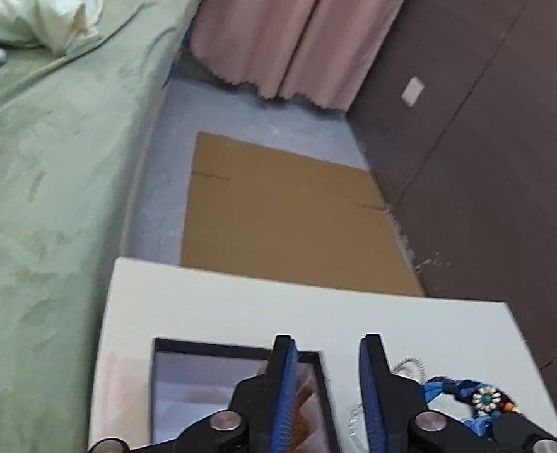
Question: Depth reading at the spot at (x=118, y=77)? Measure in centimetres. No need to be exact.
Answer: Estimated at 54 cm.

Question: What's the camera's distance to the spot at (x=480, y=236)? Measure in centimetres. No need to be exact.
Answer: About 90 cm from the camera.

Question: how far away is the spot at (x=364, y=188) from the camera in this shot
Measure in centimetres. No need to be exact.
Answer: 140 cm from the camera.

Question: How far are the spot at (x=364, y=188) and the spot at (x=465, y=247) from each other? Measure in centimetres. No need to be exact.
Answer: Around 52 cm.

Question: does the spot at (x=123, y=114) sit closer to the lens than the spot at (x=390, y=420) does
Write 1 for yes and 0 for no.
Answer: 0

